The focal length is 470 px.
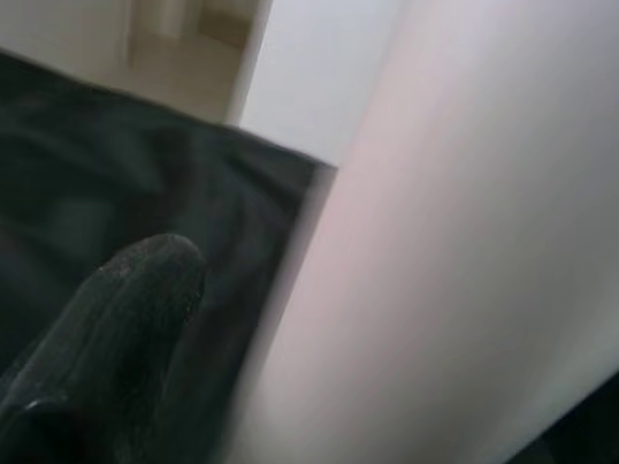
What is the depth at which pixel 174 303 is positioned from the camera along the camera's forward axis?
7.9 centimetres

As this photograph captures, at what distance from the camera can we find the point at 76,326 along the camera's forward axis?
0.062 meters

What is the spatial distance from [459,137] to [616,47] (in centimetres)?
1.5

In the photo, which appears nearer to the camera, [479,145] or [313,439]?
[479,145]

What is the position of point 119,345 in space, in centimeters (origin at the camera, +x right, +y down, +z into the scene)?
(-2.6, 1.5, 6.3)

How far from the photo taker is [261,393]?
8.2cm

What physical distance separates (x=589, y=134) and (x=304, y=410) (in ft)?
0.174

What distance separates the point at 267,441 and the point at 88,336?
3.5 centimetres

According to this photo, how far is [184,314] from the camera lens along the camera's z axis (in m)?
0.085

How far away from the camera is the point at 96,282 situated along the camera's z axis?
71 millimetres

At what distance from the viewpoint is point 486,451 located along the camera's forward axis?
0.068 meters

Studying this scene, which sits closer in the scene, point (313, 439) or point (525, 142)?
point (525, 142)

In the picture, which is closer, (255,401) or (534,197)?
(534,197)

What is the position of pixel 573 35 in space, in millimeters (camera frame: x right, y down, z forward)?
(24, -18, 43)

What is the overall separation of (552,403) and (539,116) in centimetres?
4.3

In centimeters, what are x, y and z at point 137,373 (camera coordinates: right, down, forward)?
(-2.4, 2.0, 6.6)

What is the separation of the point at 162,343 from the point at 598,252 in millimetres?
61

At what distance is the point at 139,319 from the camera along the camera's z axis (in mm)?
68

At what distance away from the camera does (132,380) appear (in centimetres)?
6.5

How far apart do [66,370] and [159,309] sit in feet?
0.061

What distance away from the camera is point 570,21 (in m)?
0.043
